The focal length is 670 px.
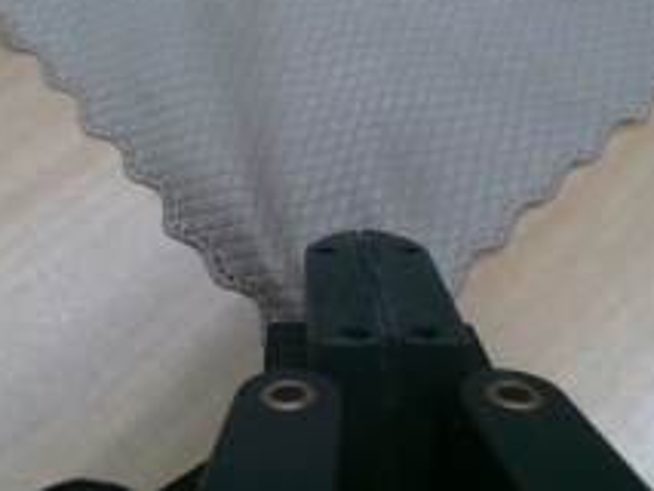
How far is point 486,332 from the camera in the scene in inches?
4.66

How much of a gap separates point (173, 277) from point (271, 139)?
3.3 cm

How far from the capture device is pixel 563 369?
0.383 feet

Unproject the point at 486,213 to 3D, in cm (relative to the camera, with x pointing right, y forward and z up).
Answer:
(3.0, 12.7, 0.6)

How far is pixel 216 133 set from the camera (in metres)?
0.13

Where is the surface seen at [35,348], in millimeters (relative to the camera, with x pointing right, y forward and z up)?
(-51, 113, -18)

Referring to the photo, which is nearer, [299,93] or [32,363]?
[32,363]

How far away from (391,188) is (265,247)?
2.3 centimetres

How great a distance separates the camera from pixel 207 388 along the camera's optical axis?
11.2 centimetres

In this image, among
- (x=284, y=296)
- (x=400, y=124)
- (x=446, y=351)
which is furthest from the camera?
(x=400, y=124)

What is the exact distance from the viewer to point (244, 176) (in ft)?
0.42

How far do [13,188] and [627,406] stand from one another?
11.7cm

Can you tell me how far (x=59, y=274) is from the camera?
0.387 ft

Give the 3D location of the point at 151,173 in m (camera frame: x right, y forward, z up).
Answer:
(-0.034, 0.126, 0.014)

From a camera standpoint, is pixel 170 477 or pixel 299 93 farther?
pixel 299 93

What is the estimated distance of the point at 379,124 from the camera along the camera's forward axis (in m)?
0.13

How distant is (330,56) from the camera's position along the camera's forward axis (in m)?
0.14

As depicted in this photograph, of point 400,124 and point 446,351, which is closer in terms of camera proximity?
point 446,351

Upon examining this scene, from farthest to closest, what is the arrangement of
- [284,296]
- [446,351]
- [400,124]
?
[400,124] > [284,296] > [446,351]

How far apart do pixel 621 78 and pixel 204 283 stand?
0.10 m

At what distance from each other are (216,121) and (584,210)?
73 millimetres

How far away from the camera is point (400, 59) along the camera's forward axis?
0.458 feet

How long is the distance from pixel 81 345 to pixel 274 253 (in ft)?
0.12
